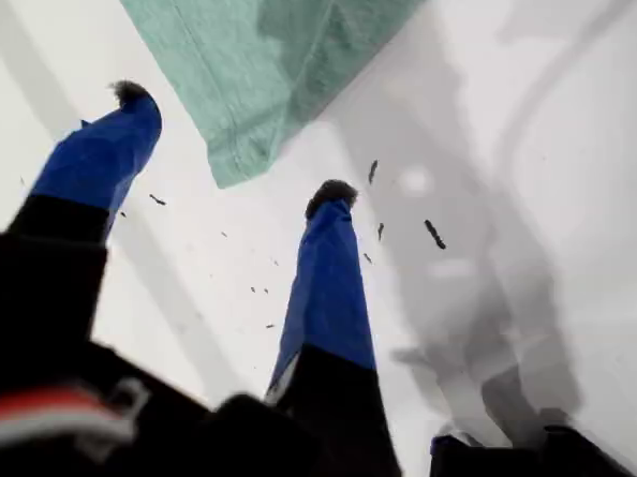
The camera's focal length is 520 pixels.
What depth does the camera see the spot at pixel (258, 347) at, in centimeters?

approximately 32.4 centimeters

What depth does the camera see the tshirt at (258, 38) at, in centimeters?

approximately 23.2 centimeters

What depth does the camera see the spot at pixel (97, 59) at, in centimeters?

approximately 27.2 centimeters

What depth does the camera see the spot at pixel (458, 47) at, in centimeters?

approximately 20.6 centimeters

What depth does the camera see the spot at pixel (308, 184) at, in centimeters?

approximately 25.9 centimeters

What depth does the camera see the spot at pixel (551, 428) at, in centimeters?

approximately 26.6 centimeters

